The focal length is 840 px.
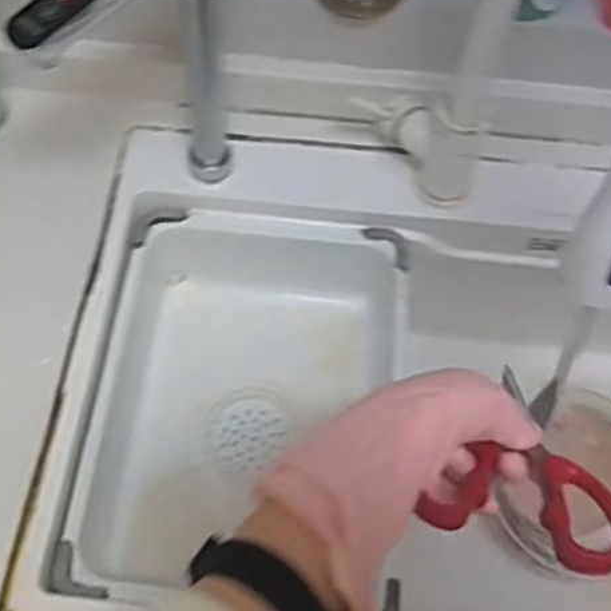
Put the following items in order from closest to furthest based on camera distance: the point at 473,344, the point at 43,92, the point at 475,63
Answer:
the point at 475,63, the point at 43,92, the point at 473,344

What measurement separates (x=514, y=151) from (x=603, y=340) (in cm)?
26.6

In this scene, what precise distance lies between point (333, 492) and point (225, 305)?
459 millimetres

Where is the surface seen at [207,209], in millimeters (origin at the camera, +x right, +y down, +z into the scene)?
(-91, -90, 777)

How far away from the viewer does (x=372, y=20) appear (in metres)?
0.72

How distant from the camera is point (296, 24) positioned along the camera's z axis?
739 mm

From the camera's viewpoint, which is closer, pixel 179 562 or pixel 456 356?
pixel 179 562

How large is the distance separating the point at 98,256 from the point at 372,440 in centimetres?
39.7

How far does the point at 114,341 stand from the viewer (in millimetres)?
718

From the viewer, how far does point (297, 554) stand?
0.37 m

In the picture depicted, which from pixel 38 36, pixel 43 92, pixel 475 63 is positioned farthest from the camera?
pixel 43 92

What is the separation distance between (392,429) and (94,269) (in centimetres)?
38.2

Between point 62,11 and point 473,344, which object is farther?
point 473,344

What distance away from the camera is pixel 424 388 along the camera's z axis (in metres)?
0.44

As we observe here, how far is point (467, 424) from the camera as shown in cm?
46.2

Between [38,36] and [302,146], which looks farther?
[302,146]

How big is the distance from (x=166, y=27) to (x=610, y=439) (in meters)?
0.54

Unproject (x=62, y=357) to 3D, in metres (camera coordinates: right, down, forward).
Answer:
(-0.198, 0.042, 0.676)

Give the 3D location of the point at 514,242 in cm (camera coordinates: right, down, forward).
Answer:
(19.5, -5.9, 79.1)

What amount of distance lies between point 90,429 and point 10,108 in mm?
331

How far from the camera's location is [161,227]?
0.78 meters

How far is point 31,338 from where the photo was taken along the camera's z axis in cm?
68.1

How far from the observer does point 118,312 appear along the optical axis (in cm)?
72.9
